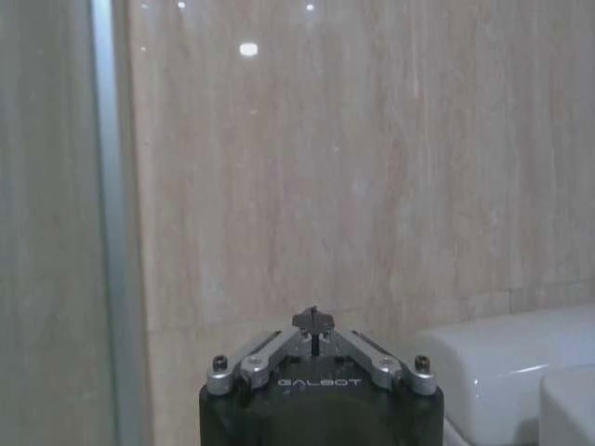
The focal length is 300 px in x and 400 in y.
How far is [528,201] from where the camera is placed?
48.6 centimetres

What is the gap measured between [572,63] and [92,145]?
722 millimetres

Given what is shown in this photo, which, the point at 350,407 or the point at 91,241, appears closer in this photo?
the point at 350,407

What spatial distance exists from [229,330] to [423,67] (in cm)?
41.0

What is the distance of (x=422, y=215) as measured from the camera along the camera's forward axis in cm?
46.1

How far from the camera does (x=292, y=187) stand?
1.414ft

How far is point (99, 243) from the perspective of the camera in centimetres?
36.3

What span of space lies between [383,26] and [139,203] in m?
0.399

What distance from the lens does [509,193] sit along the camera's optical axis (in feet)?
1.579

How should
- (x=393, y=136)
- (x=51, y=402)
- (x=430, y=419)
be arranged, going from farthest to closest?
(x=393, y=136) → (x=51, y=402) → (x=430, y=419)

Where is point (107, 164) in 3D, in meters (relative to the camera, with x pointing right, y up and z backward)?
(-0.238, 0.059, -0.371)

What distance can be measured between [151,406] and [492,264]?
0.528 meters

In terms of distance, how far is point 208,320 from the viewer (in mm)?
408

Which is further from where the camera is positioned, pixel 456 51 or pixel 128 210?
pixel 456 51

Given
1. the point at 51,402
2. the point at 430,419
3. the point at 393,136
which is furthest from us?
the point at 393,136

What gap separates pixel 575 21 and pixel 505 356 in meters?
0.460

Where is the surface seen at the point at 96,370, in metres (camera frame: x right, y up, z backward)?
(-0.241, -0.126, -0.354)

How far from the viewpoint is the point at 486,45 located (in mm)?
471

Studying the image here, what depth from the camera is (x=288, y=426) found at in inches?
3.89

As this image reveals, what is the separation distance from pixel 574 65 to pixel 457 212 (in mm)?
275

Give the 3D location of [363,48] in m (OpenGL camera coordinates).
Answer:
(0.095, 0.200, -0.446)

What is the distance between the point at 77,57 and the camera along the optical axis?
360 mm
